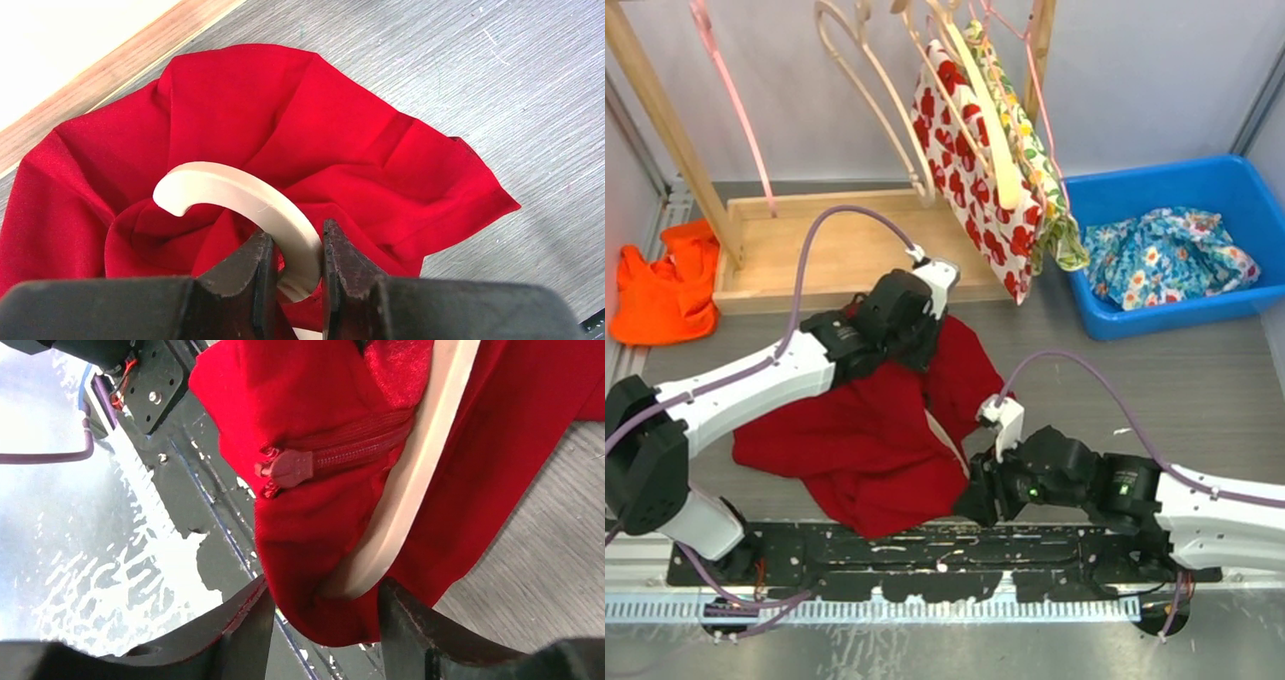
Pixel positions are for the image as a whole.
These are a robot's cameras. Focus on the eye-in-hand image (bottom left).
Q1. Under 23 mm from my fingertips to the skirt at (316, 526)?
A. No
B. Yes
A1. A.

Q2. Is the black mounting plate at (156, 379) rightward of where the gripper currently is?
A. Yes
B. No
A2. B.

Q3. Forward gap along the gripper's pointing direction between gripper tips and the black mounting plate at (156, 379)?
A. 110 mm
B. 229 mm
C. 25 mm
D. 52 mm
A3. B.

